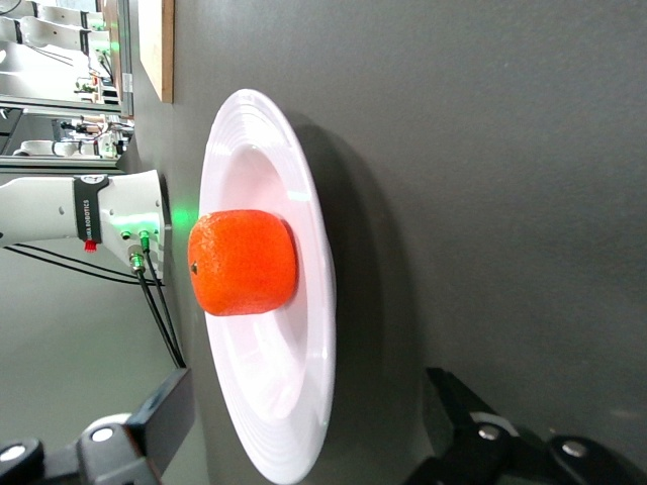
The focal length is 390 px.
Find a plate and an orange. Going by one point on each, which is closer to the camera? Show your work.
Plate: at (268, 379), depth ≈ 25.0 cm
Orange: at (244, 263), depth ≈ 21.1 cm
Comparison: 21.1 < 25.0
Closer: orange
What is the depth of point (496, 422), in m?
0.12
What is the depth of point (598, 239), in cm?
9.8
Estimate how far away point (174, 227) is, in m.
0.67
